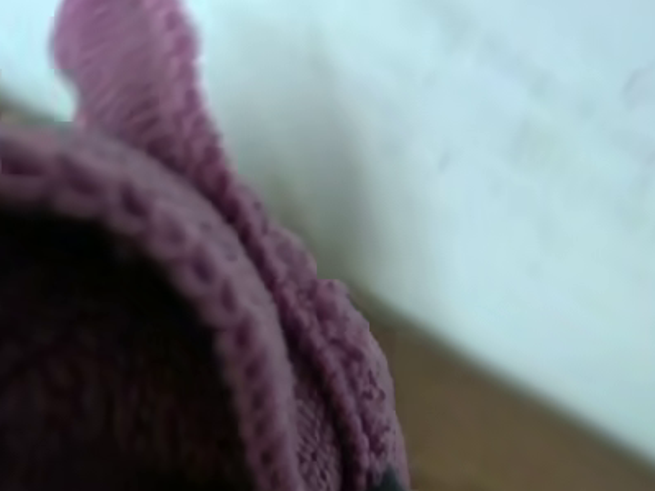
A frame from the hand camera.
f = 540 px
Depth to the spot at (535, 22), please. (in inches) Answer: about 8.6 inches
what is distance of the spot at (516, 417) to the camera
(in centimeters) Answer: about 32.1 centimeters
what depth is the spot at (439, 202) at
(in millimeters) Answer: about 280 millimeters
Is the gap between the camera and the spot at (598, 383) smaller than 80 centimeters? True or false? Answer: true
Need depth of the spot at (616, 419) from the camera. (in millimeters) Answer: about 348 millimeters
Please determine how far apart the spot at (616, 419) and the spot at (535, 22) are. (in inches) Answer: about 10.4 inches
